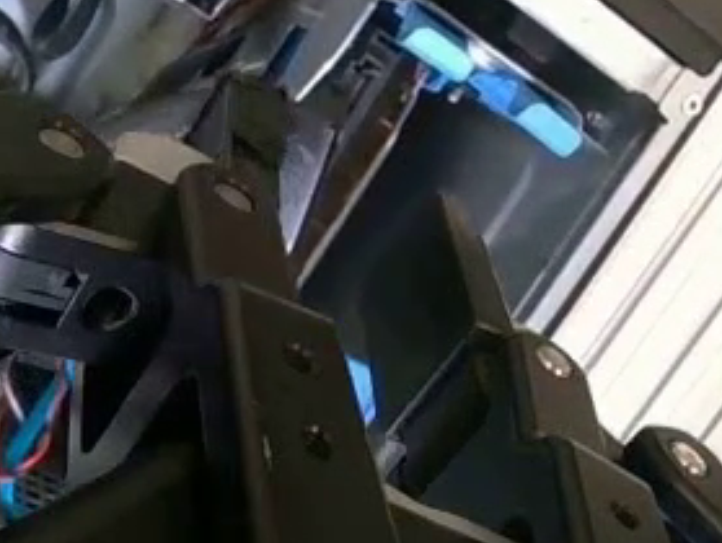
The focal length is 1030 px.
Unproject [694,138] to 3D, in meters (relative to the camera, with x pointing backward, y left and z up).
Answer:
(-0.432, -0.138, 0.056)

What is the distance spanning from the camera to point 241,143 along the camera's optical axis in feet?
0.447

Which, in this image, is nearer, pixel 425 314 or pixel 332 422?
pixel 332 422

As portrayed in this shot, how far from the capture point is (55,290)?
0.100m

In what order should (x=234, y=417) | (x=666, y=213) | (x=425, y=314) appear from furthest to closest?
1. (x=666, y=213)
2. (x=425, y=314)
3. (x=234, y=417)

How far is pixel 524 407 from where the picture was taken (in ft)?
0.362

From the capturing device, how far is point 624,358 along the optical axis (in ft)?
1.500

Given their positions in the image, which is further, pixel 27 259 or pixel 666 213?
pixel 666 213

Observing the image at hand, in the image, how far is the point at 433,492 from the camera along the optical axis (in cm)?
11.9

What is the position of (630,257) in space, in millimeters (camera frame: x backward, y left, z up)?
(-440, -113, 6)

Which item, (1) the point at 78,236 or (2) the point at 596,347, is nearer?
(1) the point at 78,236

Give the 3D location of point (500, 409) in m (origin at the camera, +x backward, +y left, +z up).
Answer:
(-0.112, -0.015, -0.015)

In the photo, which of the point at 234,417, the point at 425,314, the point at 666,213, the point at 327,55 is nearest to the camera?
the point at 234,417

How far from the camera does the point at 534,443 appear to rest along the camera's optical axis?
10.3cm

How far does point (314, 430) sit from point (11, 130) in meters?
0.044

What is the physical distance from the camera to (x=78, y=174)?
0.334ft

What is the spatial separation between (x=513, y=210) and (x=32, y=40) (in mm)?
166

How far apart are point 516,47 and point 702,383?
0.985 feet

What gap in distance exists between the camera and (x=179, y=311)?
0.321 ft

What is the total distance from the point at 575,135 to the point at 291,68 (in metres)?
0.065

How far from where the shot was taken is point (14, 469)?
0.265 m

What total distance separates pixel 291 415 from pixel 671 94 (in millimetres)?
164

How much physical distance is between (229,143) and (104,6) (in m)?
0.217
